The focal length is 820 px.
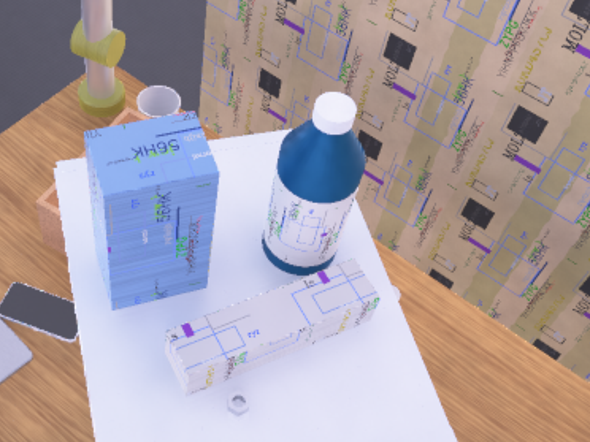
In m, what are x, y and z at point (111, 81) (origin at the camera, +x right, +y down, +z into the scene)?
(-0.353, -0.269, 1.547)

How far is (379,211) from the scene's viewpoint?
2.021 m

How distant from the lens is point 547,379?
4.563 feet

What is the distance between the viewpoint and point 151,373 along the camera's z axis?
64.1 cm

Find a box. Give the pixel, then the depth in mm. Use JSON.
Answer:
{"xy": [270, 325], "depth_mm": 638}

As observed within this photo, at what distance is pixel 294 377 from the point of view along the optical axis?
65.8cm

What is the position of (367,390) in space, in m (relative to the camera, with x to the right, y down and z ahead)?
(0.057, 0.136, 0.662)

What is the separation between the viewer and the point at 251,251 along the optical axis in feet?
2.372

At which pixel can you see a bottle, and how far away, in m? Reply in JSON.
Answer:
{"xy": [314, 187], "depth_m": 0.616}

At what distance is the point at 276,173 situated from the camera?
0.646 meters

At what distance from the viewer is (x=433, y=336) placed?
1406 mm

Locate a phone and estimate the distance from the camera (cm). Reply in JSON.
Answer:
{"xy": [40, 311], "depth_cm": 131.1}

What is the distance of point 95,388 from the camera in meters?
0.626
